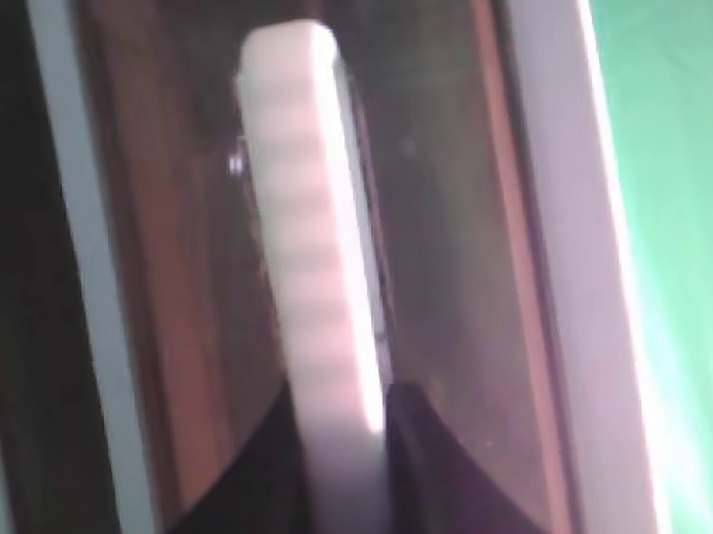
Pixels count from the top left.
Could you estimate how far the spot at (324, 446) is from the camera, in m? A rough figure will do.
Depth: 0.09 m.

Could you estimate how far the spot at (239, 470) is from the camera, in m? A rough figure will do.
Depth: 0.09 m.

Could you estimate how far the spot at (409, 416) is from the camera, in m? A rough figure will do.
Depth: 0.10 m.

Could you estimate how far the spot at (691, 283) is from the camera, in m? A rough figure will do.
Depth: 0.35 m.

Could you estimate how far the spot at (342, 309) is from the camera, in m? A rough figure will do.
Depth: 0.09 m.

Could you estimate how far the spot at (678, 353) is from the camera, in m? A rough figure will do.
Depth: 0.35 m.

